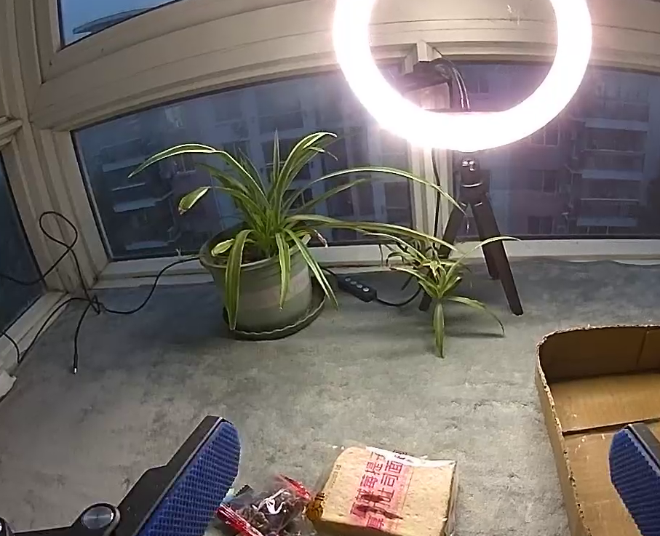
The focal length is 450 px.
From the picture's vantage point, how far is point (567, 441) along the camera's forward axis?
353 mm

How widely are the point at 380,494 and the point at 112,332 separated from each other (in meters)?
0.551

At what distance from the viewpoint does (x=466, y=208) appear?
1.687ft

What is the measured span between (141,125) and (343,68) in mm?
453

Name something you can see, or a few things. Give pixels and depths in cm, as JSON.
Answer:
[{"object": "smaller plant", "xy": [441, 281], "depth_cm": 51.7}, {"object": "potted plant", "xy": [266, 281], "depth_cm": 55.3}, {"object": "large wrapped biscuit pack", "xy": [394, 499], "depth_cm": 31.6}, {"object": "tripod", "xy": [472, 185], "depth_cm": 50.0}]

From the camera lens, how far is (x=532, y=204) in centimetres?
64.9

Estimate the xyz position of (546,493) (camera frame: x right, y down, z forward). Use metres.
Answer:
(0.179, 0.195, 0.316)

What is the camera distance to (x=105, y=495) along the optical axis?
39.5cm

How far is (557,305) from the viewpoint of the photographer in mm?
545

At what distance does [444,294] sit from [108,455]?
0.448m

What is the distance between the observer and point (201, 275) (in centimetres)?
79.7

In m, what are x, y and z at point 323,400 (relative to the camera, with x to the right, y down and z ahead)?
(-0.010, 0.144, 0.478)

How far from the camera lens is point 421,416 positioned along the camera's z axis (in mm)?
431

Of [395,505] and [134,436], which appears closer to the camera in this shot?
[395,505]

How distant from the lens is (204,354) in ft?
1.934

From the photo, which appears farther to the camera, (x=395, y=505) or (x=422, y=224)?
(x=422, y=224)

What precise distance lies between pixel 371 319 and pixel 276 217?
0.184 m

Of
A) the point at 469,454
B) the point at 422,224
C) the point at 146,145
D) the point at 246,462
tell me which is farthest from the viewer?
the point at 146,145
